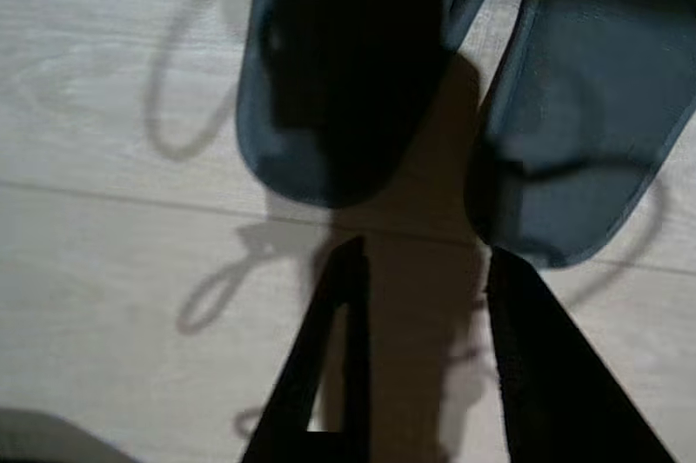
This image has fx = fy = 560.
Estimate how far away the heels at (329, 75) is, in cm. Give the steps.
True span: about 8.5 cm
Opposite edges: (242, 63), (435, 91)
Span in the image = sqrt((435 - 242)^2 + (91 - 63)^2) = 195 px
Depth = focal length * true span / span in the image = 560 * 8.5 / 195 = 24.4 cm
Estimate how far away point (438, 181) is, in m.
0.279
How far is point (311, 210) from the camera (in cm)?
29.0
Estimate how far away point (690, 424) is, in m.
0.374
